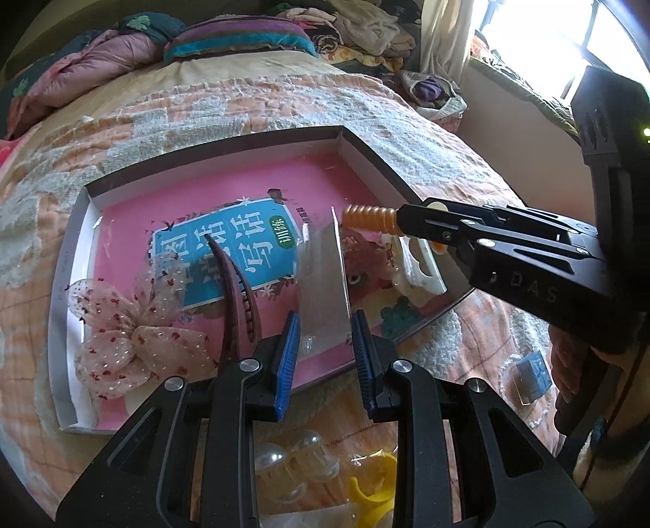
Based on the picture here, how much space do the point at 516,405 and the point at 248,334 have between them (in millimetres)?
230

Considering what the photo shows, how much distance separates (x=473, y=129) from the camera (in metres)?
1.27

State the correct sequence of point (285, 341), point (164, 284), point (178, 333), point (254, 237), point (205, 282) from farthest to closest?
point (254, 237) > point (205, 282) > point (164, 284) > point (178, 333) > point (285, 341)

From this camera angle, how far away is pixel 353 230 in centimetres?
17.2

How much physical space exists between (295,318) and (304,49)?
1.13 metres

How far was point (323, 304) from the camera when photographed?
146 millimetres

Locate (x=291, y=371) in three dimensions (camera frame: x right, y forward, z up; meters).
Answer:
(-0.012, 0.085, -0.041)

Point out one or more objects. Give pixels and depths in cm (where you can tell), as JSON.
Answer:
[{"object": "shallow box", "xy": [366, 154], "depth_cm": 24.5}, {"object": "clear plastic packet", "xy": [321, 284]}, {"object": "small blue-labelled packet", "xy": [532, 376]}, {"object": "white clip", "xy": [419, 268], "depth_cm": 16.8}, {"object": "pink mesh bow", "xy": [118, 337]}, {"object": "orange clip", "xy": [368, 217], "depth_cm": 16.1}]

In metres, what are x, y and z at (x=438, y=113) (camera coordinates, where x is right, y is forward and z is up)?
(0.600, 1.063, 0.769)

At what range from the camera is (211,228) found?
0.624 feet

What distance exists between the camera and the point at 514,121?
3.283 feet

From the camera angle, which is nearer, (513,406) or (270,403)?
(270,403)

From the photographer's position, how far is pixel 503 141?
1.13 metres

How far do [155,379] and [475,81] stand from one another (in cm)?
188.0

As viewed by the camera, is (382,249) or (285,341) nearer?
(285,341)

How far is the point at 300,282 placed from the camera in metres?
0.15

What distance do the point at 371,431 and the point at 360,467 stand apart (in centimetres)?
2.6

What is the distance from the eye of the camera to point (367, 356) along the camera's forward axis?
8.5 centimetres
